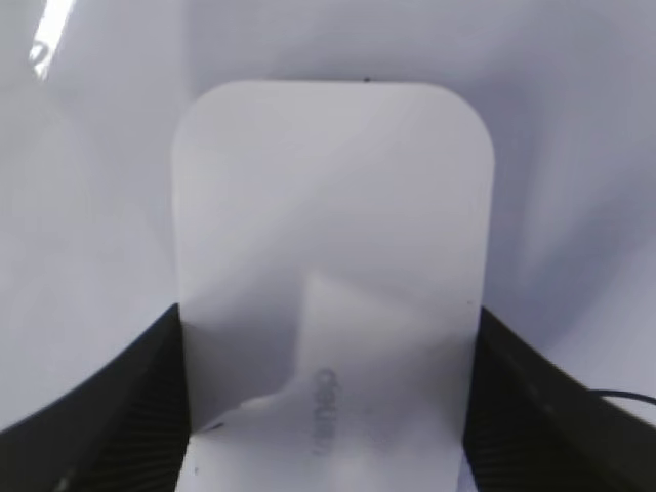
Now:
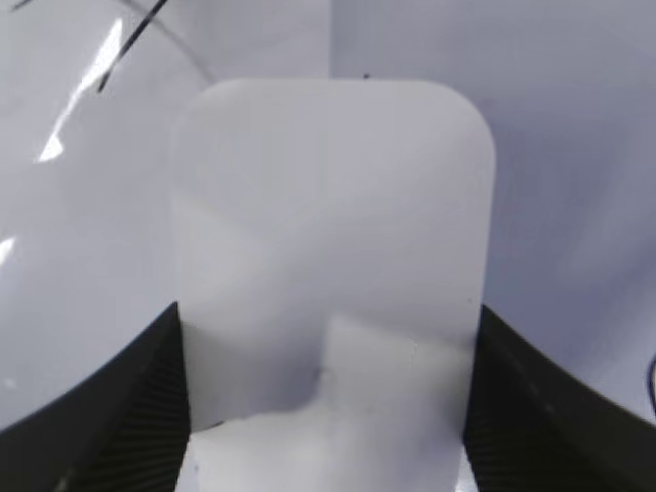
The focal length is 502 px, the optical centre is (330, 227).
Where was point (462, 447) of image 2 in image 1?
moved
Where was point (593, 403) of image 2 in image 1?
on the gripper
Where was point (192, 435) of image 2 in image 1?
moved
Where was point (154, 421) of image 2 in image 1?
on the gripper
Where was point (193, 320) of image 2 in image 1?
moved
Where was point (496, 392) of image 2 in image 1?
on the gripper
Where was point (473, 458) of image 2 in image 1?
on the gripper
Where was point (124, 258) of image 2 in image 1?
out of view
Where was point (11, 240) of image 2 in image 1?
out of view
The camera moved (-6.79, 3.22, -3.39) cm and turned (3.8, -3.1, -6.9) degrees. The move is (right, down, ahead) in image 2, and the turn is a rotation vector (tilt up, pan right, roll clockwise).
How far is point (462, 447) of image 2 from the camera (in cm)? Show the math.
Match in image 1: it moved, so can't triangulate
Depth by eye ≈ 10.9 cm
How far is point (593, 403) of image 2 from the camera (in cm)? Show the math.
Match in image 1: it moves with the camera, so can't triangulate
Depth by eye ≈ 7.6 cm
